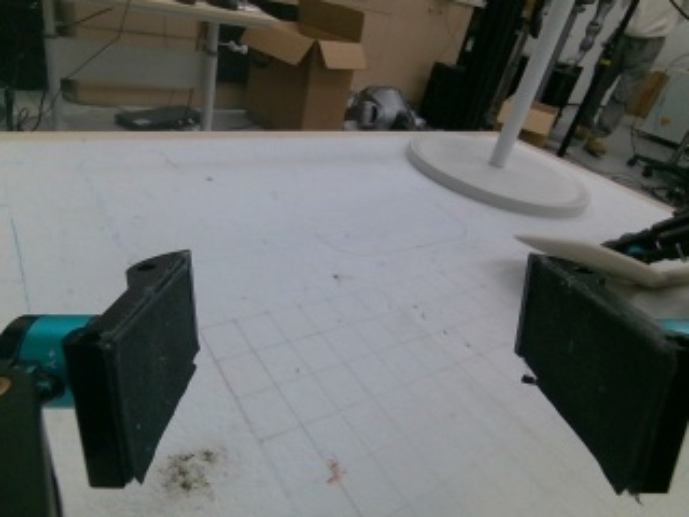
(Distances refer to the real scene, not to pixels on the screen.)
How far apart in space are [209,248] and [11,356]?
0.230 metres

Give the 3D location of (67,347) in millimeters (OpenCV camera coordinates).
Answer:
(-40, 13, 64)

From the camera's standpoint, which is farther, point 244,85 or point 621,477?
point 244,85

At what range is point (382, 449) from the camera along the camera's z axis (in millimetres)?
200

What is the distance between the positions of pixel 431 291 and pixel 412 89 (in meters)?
3.266

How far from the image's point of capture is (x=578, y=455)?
223 mm

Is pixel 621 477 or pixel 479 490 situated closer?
pixel 621 477

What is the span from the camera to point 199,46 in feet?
6.830

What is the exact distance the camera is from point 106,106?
7.508 ft

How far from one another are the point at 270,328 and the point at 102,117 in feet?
7.650

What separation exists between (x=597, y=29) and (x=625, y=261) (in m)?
3.457

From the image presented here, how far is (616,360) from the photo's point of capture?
0.078 m

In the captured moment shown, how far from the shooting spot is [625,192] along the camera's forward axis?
0.619 meters

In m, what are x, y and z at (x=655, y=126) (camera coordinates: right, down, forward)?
(2.374, -1.016, 3.727)

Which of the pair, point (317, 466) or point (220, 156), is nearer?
point (317, 466)

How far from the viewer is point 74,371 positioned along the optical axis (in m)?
0.065

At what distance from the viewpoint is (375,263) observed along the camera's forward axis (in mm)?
328
